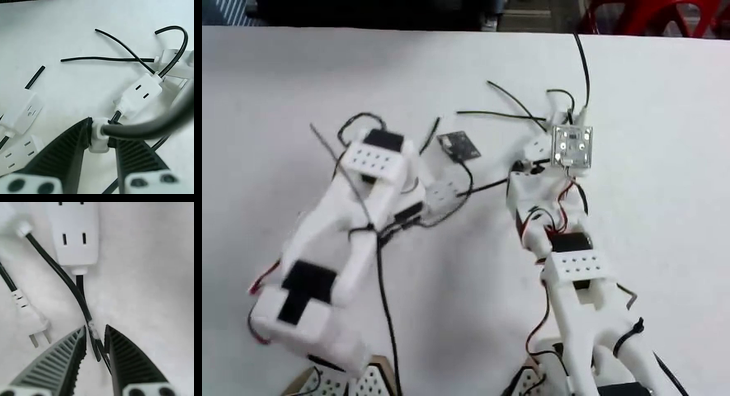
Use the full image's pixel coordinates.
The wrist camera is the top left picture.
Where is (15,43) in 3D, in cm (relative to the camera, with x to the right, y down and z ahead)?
(-13.4, -8.9, 30.7)

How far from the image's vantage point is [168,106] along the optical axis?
0.677 ft

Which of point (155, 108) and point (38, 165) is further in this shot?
point (155, 108)

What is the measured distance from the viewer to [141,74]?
0.763ft

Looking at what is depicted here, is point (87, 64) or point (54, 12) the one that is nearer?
point (87, 64)

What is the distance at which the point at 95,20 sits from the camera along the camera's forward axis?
0.964 ft

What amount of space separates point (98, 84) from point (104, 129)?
126 mm

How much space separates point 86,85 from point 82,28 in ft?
0.356

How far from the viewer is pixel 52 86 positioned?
0.821ft

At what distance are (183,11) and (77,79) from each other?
18.7 centimetres

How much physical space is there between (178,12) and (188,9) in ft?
0.050

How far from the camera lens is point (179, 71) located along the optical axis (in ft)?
0.674

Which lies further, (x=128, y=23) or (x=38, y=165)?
(x=128, y=23)

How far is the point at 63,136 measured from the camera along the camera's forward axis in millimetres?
110

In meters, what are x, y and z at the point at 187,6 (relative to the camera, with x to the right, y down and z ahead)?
(0.136, -0.136, 0.271)

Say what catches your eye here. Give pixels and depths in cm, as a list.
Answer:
- white held plug (97, 139): 12.3 cm

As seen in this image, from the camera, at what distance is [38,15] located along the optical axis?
1.078 ft

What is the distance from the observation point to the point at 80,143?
0.362 feet
